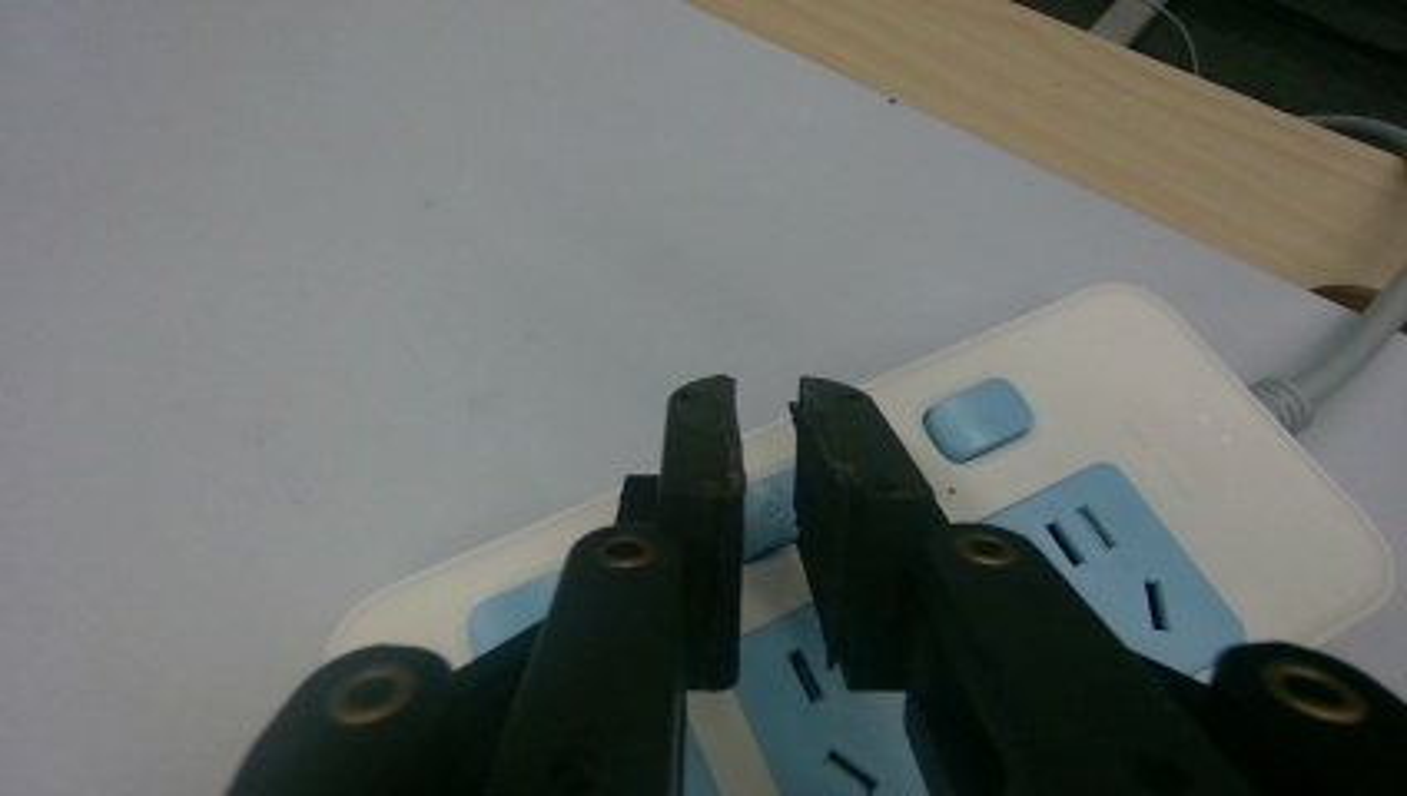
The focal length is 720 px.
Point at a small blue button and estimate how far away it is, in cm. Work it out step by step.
Location: (980, 419)
Edges: (932, 442), (1021, 398)
Size in the image = √((1021 - 932)² + (442 - 398)²) = 99 px
True size ≈ 1.8 cm
Distance = focal length × true size / size in the image = 720 × 1.8 / 99 = 13.1 cm
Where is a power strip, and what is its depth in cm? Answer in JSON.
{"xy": [1086, 436], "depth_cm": 12.7}
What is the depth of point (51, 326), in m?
0.176
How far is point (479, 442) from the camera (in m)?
0.160
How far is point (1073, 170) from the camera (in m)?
0.226
